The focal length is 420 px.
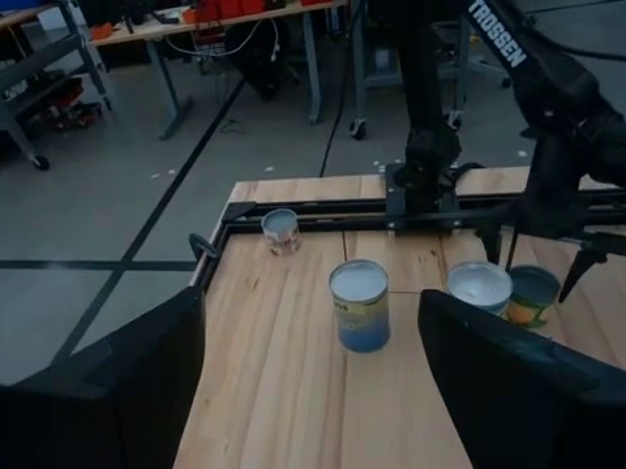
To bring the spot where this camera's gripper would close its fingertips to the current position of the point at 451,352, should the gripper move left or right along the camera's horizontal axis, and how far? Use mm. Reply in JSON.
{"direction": "right", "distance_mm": 27}

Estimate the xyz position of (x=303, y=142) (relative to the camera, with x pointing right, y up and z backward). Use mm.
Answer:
(-75, 658, -3038)

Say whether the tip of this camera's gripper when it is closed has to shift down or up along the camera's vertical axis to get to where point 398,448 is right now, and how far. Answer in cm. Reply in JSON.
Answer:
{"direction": "down", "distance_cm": 21.5}

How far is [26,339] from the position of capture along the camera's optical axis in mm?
1870

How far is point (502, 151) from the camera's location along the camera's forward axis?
253.1 centimetres

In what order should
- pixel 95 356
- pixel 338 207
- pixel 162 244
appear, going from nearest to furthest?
pixel 95 356, pixel 338 207, pixel 162 244

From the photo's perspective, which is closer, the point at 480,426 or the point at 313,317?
the point at 480,426

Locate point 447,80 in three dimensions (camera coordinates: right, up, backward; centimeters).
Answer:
(100.3, 115.4, -322.9)

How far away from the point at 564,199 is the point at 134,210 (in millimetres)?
2549

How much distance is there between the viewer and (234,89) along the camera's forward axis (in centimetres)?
409.5

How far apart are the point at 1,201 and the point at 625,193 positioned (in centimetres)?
360.9

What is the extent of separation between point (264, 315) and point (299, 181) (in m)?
0.375

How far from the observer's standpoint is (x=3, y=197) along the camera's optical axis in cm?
300.0

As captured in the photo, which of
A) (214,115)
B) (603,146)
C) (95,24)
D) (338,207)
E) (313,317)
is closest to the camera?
(603,146)

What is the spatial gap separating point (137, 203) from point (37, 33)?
2524mm

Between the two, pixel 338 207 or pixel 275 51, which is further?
pixel 275 51

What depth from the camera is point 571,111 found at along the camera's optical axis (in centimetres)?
48.0

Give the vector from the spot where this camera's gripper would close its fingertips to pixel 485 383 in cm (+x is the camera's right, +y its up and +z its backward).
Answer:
(3.0, -0.8, 2.8)

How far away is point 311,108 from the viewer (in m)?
3.487

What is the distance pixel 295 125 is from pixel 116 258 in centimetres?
168.7

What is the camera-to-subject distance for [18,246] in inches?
97.12

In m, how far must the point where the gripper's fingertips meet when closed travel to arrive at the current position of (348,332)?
0.444

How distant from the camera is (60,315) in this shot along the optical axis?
195.9 cm

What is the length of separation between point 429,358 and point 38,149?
4.379 m

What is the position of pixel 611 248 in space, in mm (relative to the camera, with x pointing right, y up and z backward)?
(339, -16, -501)

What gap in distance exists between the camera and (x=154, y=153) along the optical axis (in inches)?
127.09

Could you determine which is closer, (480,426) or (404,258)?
(480,426)
